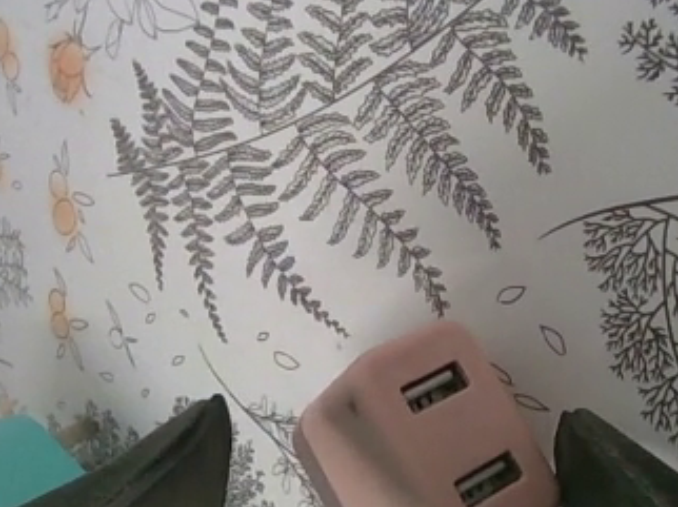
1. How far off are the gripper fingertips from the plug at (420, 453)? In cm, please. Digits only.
1.0
